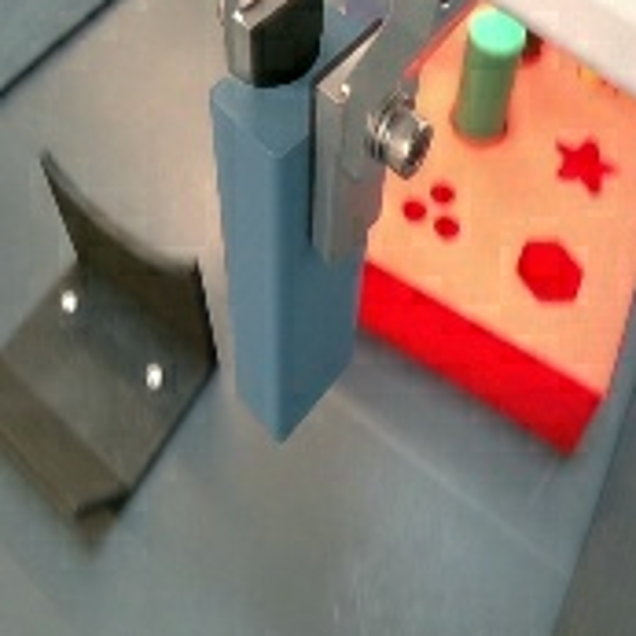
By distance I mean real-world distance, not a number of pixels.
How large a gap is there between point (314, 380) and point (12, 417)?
0.199 metres

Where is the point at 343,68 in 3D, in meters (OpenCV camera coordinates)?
(0.005, -0.041, 0.124)

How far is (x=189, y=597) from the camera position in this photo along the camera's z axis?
28.8cm

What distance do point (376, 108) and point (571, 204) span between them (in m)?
0.259

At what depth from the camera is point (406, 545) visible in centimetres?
30.1

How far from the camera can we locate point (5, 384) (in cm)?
32.3

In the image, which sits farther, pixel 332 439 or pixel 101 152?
pixel 101 152

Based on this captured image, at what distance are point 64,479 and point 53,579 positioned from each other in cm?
4.4

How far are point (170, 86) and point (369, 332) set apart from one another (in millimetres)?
243

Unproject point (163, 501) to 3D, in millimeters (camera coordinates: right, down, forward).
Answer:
(-85, 76, 311)

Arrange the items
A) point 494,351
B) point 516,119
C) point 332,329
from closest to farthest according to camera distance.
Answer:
point 332,329
point 494,351
point 516,119

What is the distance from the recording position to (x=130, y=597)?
28.8 cm

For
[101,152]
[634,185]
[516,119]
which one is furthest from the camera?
[101,152]

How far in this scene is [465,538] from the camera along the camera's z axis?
0.992 ft

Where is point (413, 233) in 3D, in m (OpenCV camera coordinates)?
(0.054, -0.036, 0.328)

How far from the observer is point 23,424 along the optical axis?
0.988ft

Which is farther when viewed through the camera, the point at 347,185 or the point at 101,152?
the point at 101,152

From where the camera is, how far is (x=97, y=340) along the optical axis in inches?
13.74

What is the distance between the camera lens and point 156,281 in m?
0.318

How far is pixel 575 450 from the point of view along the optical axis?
324 mm

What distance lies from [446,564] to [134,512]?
0.545 feet

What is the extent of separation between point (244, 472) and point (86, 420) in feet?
0.312

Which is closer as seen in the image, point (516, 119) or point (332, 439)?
point (332, 439)
